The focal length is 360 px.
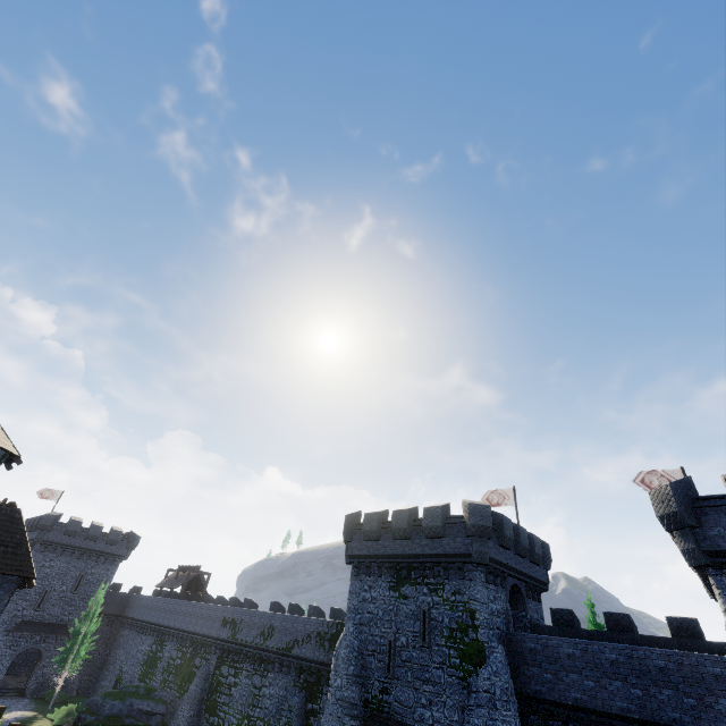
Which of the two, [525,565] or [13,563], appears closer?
[13,563]

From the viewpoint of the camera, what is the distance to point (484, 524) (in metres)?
21.2

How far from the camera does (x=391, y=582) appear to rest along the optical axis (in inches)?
927

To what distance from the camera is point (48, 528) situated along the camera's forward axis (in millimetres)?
44188

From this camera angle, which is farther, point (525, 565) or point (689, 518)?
point (525, 565)

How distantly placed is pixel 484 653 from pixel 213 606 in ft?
101

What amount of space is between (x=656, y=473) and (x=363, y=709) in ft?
77.6

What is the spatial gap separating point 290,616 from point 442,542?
17.3m

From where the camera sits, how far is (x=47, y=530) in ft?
145

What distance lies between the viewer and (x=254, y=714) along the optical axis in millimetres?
28672

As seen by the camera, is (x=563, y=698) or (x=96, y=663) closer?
(x=563, y=698)

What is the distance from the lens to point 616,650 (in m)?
17.4

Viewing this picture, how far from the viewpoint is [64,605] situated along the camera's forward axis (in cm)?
4378

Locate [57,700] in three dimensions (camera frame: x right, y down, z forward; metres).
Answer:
(-32.16, 35.50, 38.19)

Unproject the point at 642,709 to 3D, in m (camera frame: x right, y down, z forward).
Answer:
(12.26, 15.19, 15.91)

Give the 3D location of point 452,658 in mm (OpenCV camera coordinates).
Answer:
(4699, 15594, 19156)

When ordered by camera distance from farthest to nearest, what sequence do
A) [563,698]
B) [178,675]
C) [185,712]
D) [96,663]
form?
[96,663]
[178,675]
[185,712]
[563,698]

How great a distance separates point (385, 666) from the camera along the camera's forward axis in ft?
69.3

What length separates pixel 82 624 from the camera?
3891 centimetres

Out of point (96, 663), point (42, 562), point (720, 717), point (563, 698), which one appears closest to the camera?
point (720, 717)

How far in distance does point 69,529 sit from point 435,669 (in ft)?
159

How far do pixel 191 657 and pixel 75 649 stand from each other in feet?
41.7

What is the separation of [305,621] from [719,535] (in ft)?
91.4
